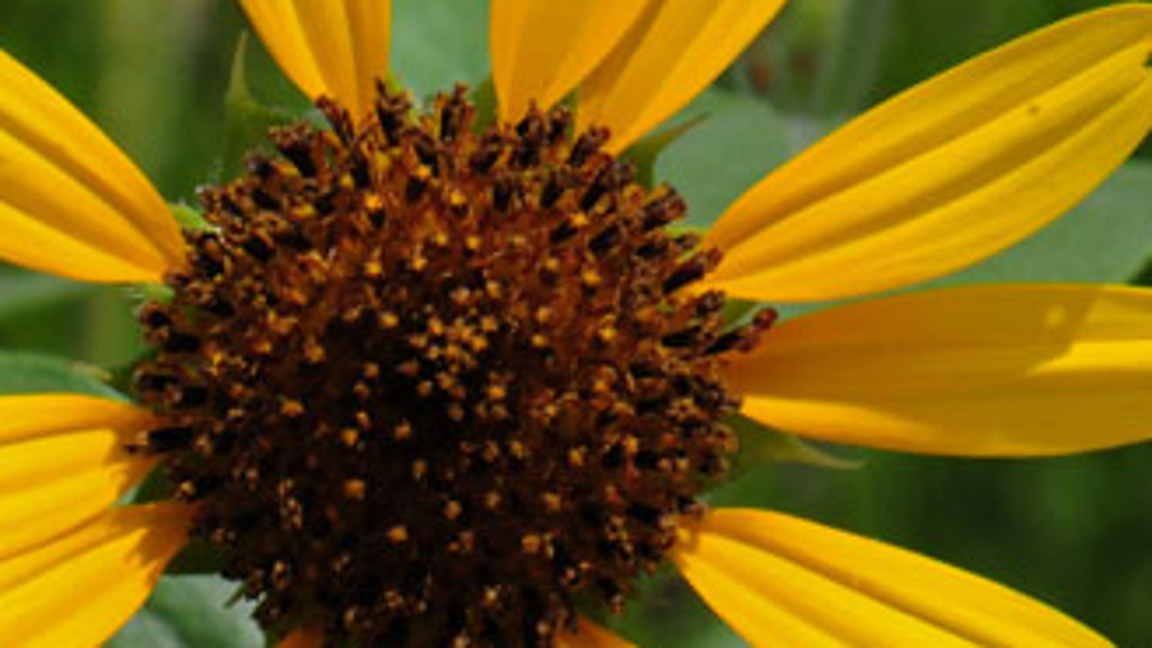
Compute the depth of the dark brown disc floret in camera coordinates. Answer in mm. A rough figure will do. 151 mm or so.
